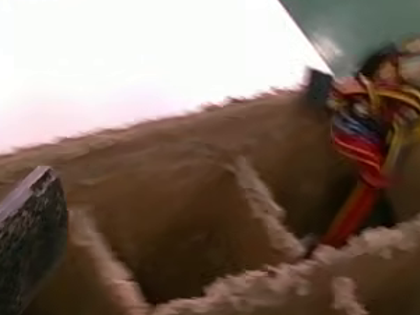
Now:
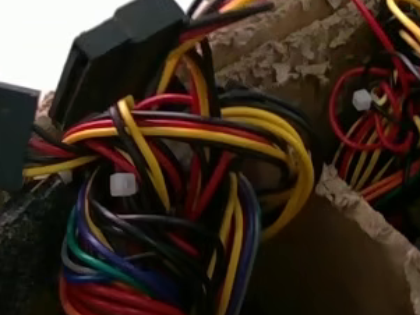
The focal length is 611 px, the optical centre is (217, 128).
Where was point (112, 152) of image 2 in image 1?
[359, 92]
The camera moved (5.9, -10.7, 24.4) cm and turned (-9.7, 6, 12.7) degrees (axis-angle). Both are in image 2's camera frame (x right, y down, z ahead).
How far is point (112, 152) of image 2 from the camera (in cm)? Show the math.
Same point in image 1: (359, 92)
Lens distortion: small
Without the rotation = (359, 92) rotated by (9.7, -6, -12.7) degrees = (273, -35)
Parallax in y = -35 - 152 = -187 px
Pixels from centre = -35 - 128 = -163 px
Depth = (focal length × move down - pixels from centre × move ahead) / parallax = (611 × (-10.7) - (-163) × 24.4) / (-187) = (-6537.7 - (-3977.2)) / (-187) = -2560.5 / (-187) = 13.7 cm
